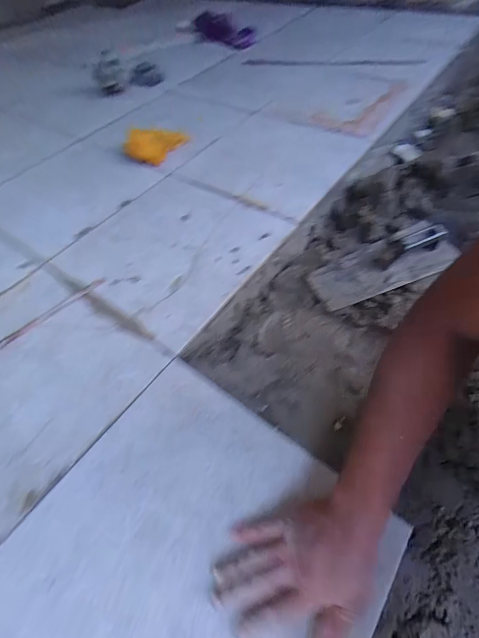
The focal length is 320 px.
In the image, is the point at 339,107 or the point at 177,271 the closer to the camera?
the point at 177,271

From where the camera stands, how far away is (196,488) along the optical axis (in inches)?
16.37

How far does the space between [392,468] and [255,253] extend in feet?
1.50

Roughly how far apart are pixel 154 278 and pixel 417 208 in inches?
22.23

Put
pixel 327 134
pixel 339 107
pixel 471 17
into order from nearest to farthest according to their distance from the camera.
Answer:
1. pixel 327 134
2. pixel 339 107
3. pixel 471 17

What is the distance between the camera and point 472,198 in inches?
24.48

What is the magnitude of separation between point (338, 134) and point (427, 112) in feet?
1.14

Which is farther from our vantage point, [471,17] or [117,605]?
[471,17]

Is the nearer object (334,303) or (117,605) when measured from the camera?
(117,605)

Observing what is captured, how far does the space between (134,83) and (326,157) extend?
0.82 metres

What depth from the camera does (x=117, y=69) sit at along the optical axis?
44.61 inches

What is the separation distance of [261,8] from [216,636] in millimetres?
2138

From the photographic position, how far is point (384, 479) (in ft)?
1.08

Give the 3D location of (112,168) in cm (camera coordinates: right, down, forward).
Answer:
(-35.9, -42.6, 89.1)

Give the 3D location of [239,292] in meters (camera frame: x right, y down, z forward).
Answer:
(0.000, -0.052, 0.608)

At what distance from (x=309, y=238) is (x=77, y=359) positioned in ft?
1.70

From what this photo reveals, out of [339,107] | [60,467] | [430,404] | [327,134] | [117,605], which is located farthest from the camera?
[339,107]

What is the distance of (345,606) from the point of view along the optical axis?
0.31m

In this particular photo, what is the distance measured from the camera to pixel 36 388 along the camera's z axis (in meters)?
0.51

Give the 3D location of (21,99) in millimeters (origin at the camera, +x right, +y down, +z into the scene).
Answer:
(-1002, -1010, 1449)

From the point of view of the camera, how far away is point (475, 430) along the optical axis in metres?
0.47

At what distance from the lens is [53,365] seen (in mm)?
533

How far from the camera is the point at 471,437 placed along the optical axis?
0.46 m
